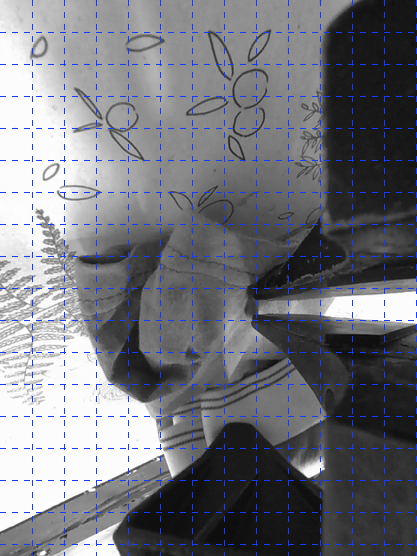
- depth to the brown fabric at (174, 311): 12.2 centimeters
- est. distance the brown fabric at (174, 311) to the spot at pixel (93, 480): 18.5 centimeters
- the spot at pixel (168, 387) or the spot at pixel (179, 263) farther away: the spot at pixel (168, 387)
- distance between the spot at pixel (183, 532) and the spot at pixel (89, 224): 9.5 centimeters
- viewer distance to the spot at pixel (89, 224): 10.1 centimeters
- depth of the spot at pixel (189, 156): 9.9 centimeters
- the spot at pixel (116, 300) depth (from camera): 11.7 centimeters
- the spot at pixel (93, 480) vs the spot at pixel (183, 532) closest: the spot at pixel (183, 532)
